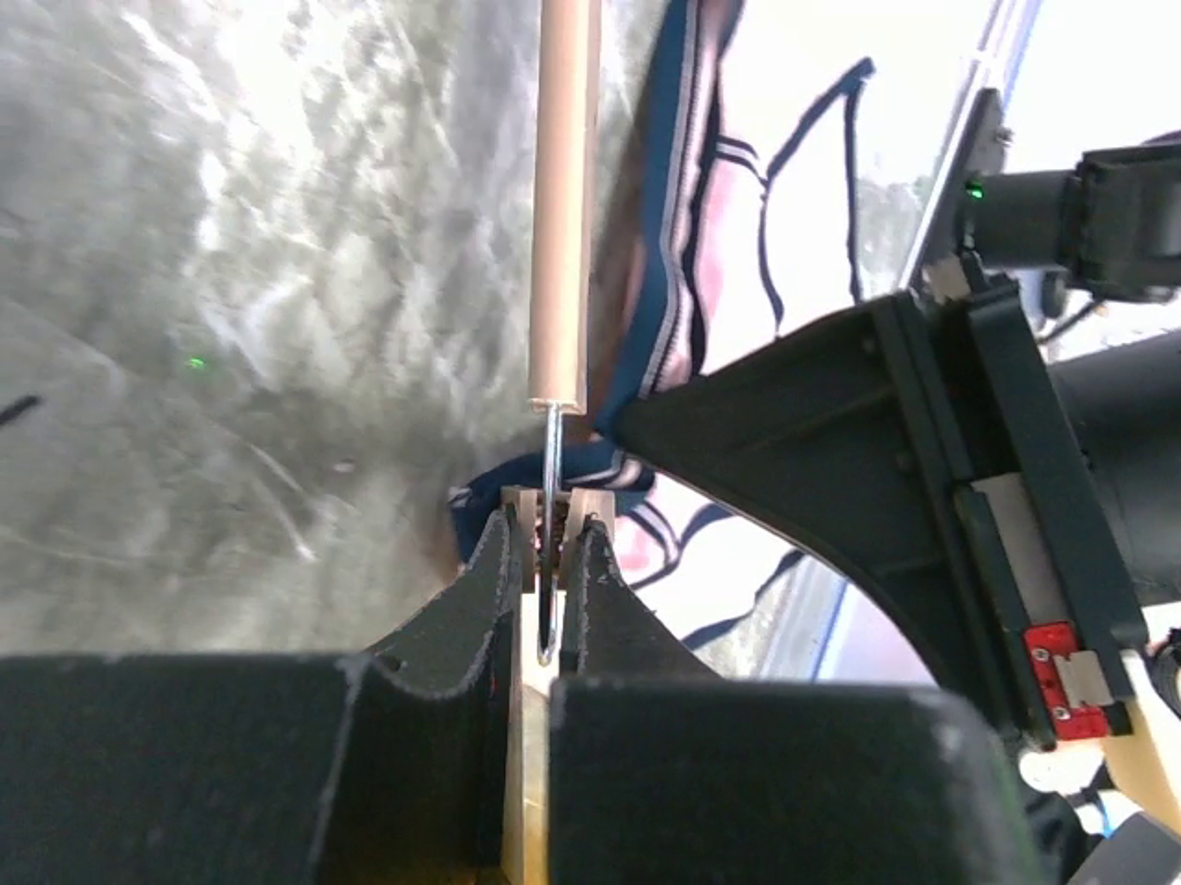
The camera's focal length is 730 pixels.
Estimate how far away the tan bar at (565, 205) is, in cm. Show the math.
Physical size ≈ 1.1 cm
Edges: (536, 204), (591, 206)
Size in pixels = √((591 − 536)² + (206 − 204)²) = 55 px
Distance from the camera = focal length × physical size / size in pixels = 730 × 1.1 / 55 = 14.6 cm
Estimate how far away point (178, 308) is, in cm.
13.7
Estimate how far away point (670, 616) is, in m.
0.28
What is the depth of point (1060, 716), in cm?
12.5
